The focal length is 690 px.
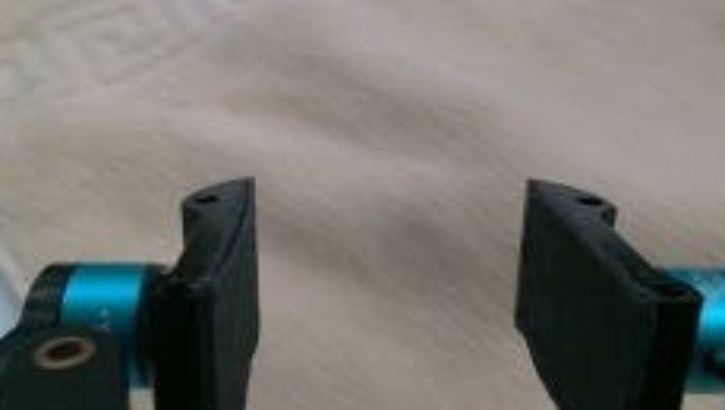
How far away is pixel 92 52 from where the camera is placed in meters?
0.244

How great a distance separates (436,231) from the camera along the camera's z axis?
0.700 ft

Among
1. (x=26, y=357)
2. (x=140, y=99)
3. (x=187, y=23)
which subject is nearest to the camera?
(x=26, y=357)

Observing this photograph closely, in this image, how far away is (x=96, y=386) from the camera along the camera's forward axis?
0.063 metres

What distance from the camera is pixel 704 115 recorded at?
255 mm

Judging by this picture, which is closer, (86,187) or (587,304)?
(587,304)

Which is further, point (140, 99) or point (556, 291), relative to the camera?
point (140, 99)

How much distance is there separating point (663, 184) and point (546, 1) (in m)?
0.095

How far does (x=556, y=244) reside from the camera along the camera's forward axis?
9.6cm

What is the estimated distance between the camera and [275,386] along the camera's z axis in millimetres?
180

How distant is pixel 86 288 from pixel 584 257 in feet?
0.202

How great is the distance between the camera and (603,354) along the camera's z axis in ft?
0.271

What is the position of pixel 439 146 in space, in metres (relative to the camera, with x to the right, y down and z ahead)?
(0.026, -0.020, 0.234)

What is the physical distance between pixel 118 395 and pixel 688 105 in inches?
9.75

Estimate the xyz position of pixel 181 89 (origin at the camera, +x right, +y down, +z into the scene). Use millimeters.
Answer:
(-64, -40, 237)

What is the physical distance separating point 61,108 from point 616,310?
0.664 ft

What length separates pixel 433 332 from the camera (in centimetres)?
19.3

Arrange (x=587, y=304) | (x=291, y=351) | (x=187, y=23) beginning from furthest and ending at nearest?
(x=187, y=23)
(x=291, y=351)
(x=587, y=304)

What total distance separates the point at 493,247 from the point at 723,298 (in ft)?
0.430

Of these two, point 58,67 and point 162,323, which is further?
point 58,67

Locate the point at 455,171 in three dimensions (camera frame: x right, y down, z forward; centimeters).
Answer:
(3.0, -1.1, 22.8)

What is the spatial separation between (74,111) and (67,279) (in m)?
0.164

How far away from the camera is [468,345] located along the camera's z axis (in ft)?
0.632
